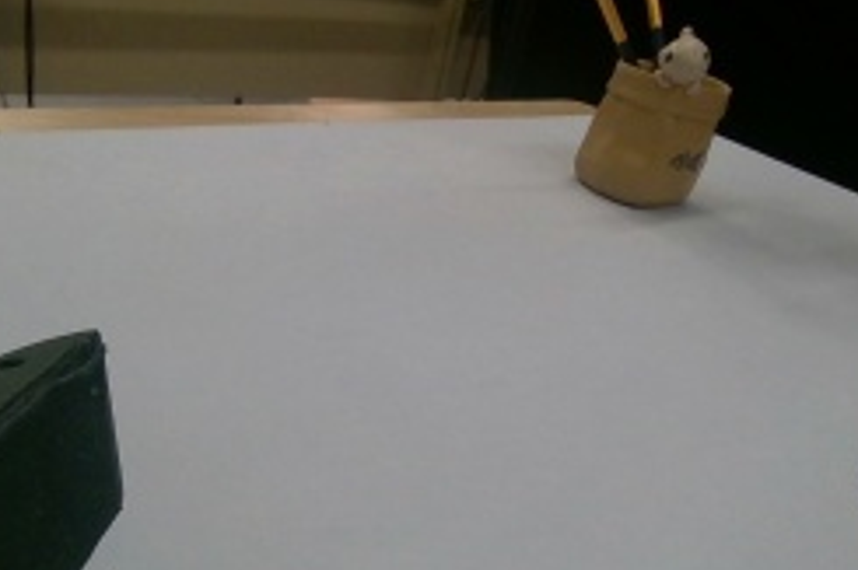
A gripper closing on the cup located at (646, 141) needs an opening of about 0.072 m.
